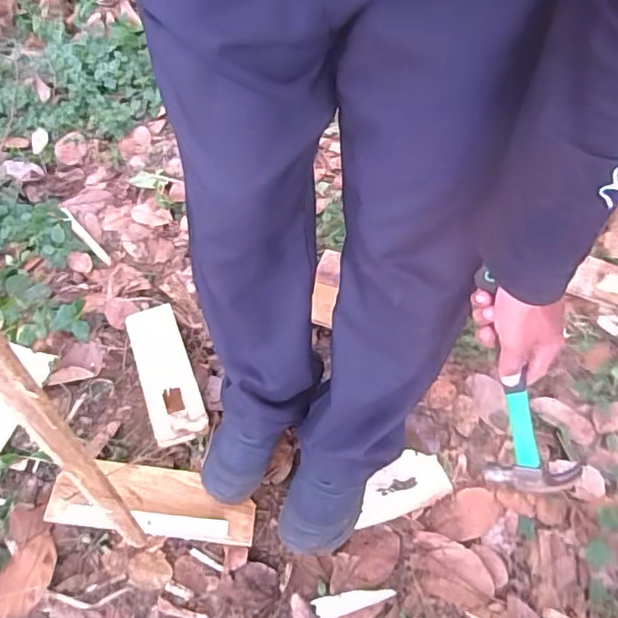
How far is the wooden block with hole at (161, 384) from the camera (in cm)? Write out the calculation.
Edges: (142, 310), (186, 442)
True size ~ 25.4 cm
Apparent size = sqrt((186 - 142)**2 + (442 - 310)**2) = 139 px
Focal length ~ 560 px
Depth = focal length * true size / apparent size = 560 * 25.4 / 139 = 102.3 cm
